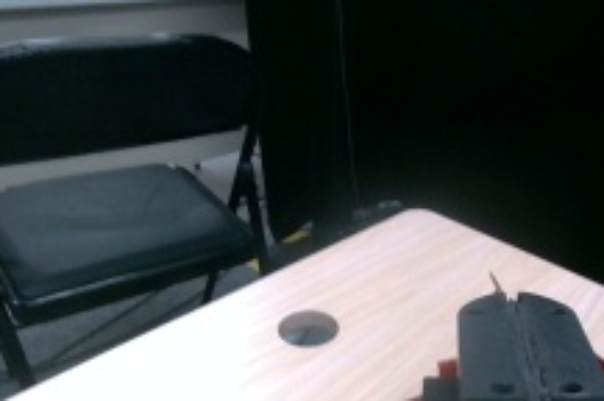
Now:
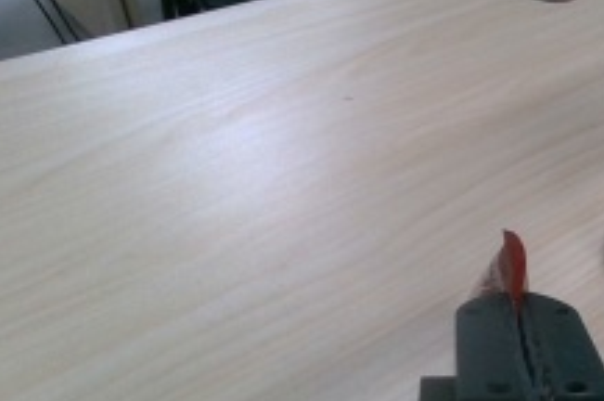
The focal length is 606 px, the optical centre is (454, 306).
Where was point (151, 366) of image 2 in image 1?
out of view
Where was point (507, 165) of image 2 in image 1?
out of view
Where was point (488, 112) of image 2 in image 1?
out of view
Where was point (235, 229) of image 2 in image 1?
out of view
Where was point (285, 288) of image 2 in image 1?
out of view
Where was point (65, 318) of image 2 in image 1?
out of view
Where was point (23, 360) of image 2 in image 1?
out of view
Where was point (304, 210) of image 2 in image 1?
out of view
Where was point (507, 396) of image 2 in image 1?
on the gripper
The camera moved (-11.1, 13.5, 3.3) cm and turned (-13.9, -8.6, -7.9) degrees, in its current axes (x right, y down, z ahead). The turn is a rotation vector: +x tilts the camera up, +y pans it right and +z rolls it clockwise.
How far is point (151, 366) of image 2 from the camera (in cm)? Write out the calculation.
In image 1: out of view, so can't triangulate
Estimated depth ≈ 22.1 cm
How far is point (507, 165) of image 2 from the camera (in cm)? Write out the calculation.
In image 1: out of view, so can't triangulate
Estimated depth ≈ 32.2 cm
